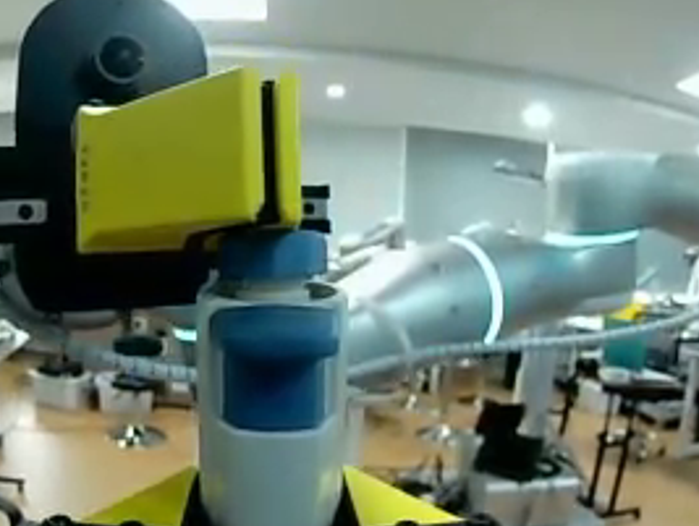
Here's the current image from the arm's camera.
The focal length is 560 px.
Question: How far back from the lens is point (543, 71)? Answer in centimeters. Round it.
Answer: About 394 cm.

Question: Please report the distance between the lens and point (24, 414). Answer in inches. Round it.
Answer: About 121 in.

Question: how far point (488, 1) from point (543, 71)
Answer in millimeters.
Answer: About 1246 mm.

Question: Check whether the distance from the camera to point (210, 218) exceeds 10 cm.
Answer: No.

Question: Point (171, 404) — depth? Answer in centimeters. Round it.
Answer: About 380 cm.

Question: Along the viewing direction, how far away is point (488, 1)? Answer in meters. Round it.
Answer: About 2.90 m.

